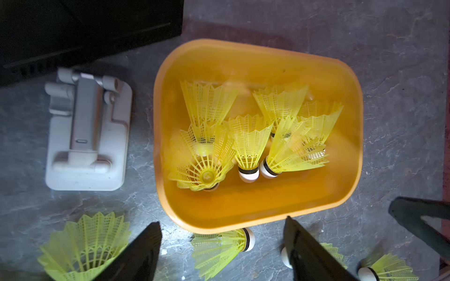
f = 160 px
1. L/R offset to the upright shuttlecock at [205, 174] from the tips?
1.9cm left
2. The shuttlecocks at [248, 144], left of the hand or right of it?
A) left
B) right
B
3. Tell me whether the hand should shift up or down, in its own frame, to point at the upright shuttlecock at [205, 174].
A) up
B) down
B
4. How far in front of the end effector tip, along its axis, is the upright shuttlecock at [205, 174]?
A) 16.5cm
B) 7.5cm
B
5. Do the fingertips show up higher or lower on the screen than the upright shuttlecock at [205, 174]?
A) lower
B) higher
A
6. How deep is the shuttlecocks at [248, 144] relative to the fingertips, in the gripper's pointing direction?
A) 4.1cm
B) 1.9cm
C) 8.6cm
C
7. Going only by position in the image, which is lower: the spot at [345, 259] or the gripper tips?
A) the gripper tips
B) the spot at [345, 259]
B
